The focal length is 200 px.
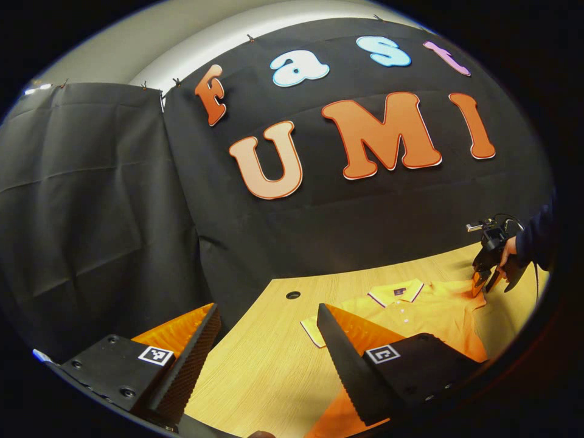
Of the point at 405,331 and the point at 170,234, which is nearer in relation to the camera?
the point at 405,331

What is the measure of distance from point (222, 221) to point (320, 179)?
487mm

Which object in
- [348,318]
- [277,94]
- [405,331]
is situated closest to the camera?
[348,318]

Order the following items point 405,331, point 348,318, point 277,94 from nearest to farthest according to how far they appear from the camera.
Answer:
point 348,318 → point 405,331 → point 277,94

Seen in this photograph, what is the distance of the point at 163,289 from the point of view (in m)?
0.637

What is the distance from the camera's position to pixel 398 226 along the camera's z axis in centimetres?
67.3

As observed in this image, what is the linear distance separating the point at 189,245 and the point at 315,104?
872mm

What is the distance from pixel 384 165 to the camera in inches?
24.06

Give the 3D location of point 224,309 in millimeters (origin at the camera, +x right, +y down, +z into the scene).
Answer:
(-328, 523, 845)

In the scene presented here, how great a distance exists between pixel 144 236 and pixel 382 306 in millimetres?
907

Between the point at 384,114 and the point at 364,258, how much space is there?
63.1 cm

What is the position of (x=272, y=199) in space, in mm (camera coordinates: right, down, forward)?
(-78, -90, 771)

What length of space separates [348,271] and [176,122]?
1.164 m

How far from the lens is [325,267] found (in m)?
0.810

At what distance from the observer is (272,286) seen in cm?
78.6

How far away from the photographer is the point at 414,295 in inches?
17.83

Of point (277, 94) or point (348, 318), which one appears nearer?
point (348, 318)

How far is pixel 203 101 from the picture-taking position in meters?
0.691

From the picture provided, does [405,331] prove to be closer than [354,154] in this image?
Yes

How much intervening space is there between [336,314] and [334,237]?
0.643 m

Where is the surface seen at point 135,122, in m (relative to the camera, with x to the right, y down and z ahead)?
(-0.761, -0.574, 0.626)

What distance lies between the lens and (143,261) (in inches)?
23.55

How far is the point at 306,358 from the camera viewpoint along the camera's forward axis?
0.346 metres
